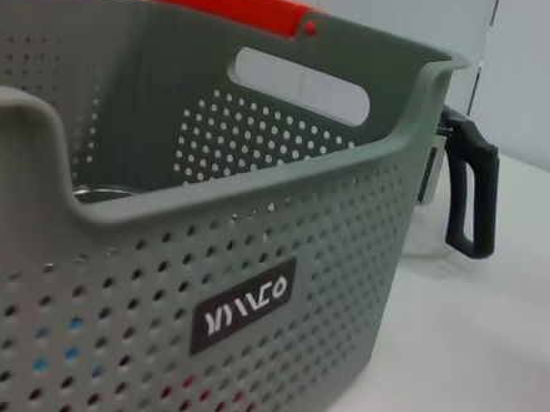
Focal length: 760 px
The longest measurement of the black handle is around eleven centimetres.
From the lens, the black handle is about sixty centimetres away.
